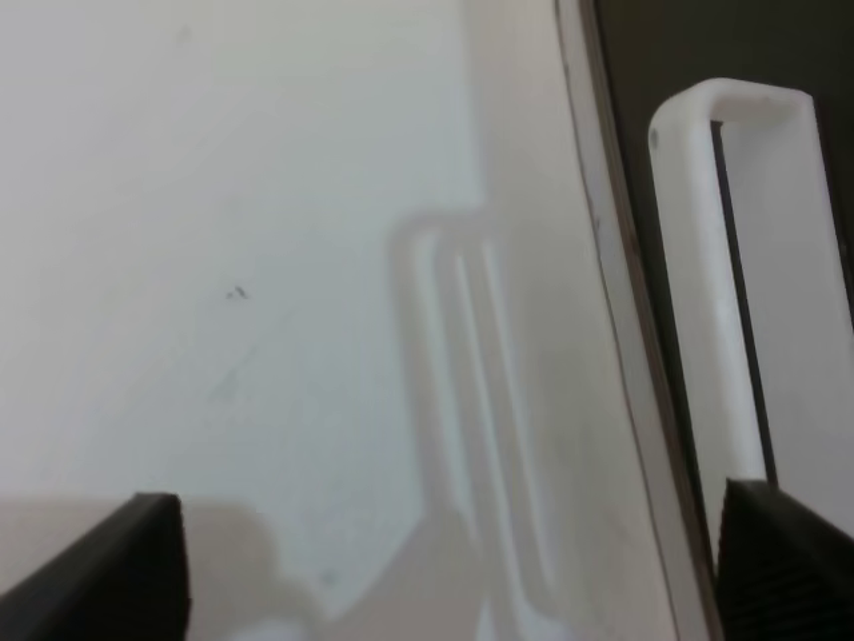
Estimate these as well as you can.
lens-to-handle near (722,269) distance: 128 mm.
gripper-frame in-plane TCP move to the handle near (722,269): 42 mm to the right, 34 mm up.
